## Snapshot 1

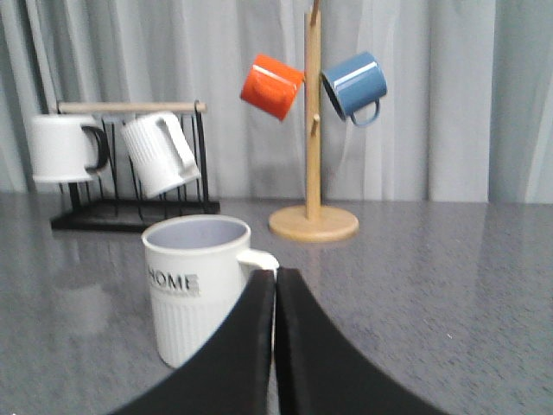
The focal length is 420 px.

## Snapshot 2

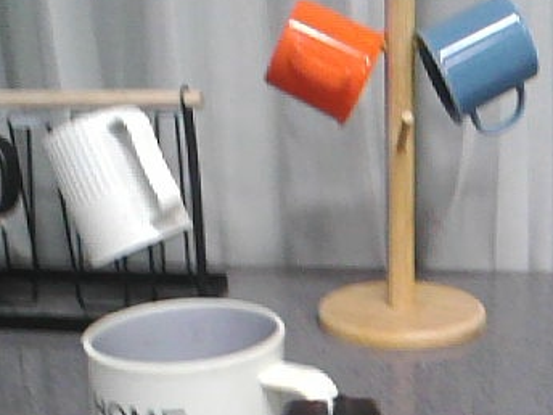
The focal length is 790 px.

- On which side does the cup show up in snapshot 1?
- Left
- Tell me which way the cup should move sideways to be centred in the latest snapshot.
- Right
